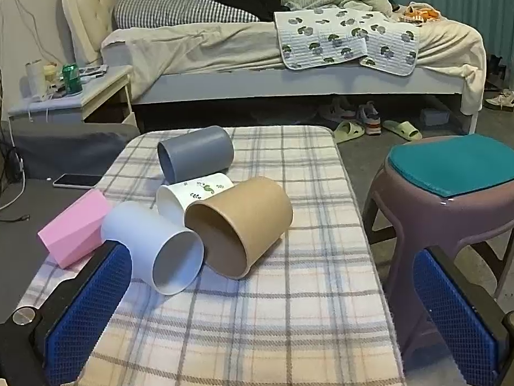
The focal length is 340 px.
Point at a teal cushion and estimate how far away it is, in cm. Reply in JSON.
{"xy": [470, 163], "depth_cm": 58.5}
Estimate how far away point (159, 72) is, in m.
1.524
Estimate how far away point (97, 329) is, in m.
0.079
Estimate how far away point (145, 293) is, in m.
0.310
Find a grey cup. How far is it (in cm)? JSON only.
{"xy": [198, 153], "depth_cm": 47.6}
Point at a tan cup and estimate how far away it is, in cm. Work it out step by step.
Pixel: (241, 220)
Edges: (225, 190), (261, 256)
Apparent size = sqrt((261 - 225)^2 + (256 - 190)^2) = 75 px
True size: about 7.4 cm
Distance from the camera = focal length * true size / apparent size = 340 * 7.4 / 75 = 33.5 cm
